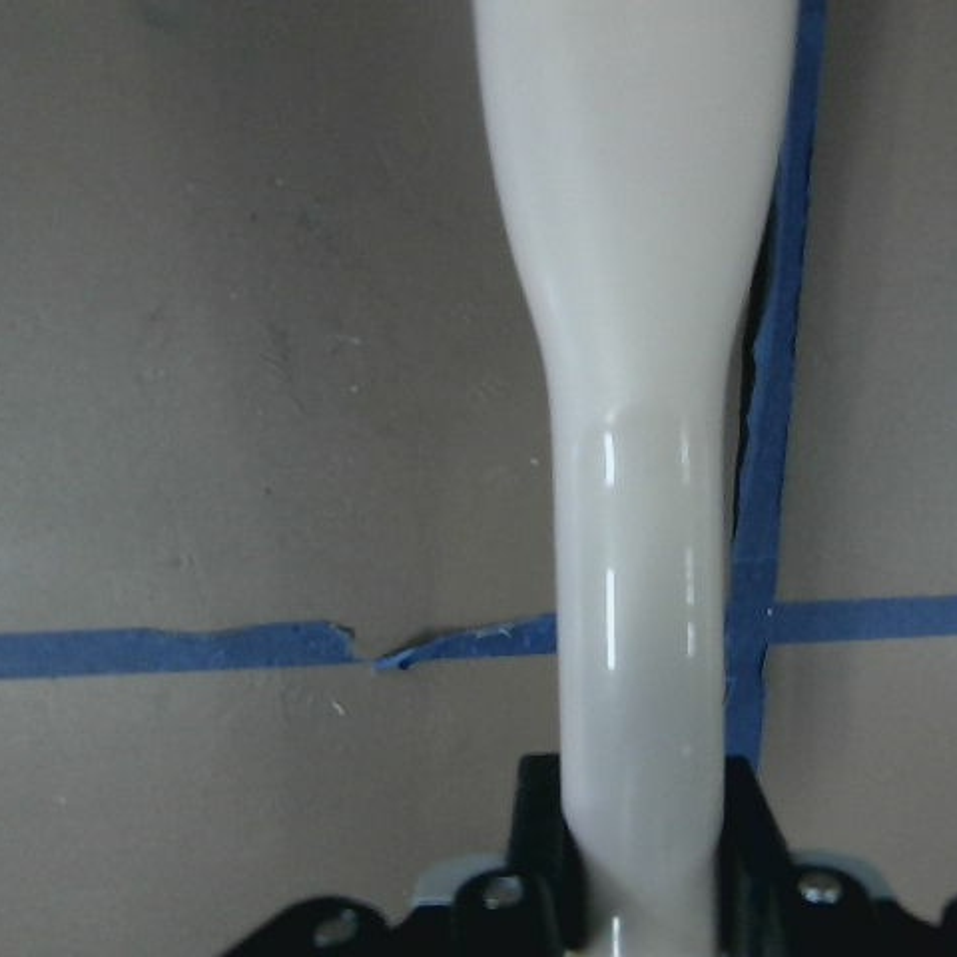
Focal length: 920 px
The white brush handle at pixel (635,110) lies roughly 115 millimetres from the fingertips.
